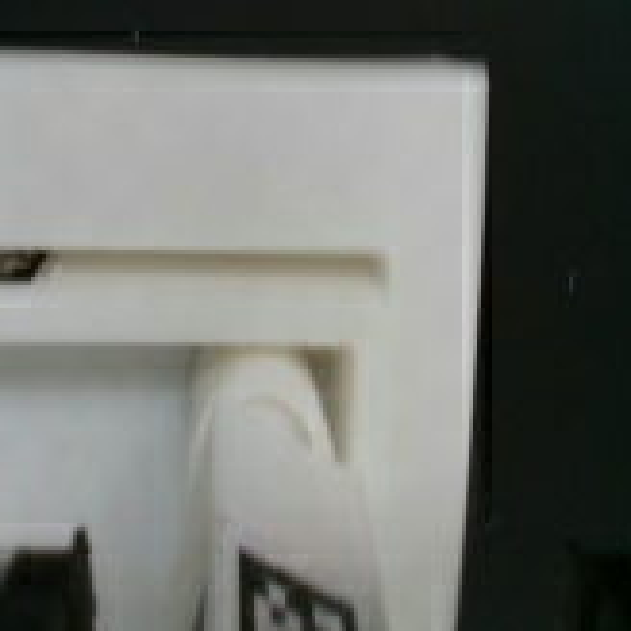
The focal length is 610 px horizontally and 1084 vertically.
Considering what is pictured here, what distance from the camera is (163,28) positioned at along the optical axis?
5.46 inches

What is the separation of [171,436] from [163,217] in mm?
46

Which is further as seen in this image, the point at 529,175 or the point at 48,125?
the point at 529,175

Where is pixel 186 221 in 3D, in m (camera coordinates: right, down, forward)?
(-0.025, -0.010, 0.118)

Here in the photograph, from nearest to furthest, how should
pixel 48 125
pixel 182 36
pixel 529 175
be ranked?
1. pixel 48 125
2. pixel 182 36
3. pixel 529 175

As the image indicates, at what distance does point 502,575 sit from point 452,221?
78 millimetres

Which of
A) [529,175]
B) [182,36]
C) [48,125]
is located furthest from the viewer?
[529,175]

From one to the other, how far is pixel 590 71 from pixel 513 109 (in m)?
0.021

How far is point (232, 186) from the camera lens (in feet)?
0.390

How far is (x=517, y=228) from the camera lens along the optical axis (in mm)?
163

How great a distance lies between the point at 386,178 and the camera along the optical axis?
0.408 feet

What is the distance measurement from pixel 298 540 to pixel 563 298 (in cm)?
9.8

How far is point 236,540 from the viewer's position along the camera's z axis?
0.326 ft

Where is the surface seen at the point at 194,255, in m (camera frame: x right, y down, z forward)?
(-0.024, -0.007, 0.121)

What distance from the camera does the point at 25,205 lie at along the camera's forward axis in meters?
0.112

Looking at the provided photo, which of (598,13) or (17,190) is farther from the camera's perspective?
(598,13)

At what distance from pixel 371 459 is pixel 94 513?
0.071 meters

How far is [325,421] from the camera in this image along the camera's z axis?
13.5cm

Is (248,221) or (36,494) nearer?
(248,221)

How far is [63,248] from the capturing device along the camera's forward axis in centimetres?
11.5

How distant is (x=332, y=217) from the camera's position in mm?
123

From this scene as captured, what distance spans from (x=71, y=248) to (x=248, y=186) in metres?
0.035

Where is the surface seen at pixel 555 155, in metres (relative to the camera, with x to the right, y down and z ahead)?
(0.062, -0.023, 0.161)
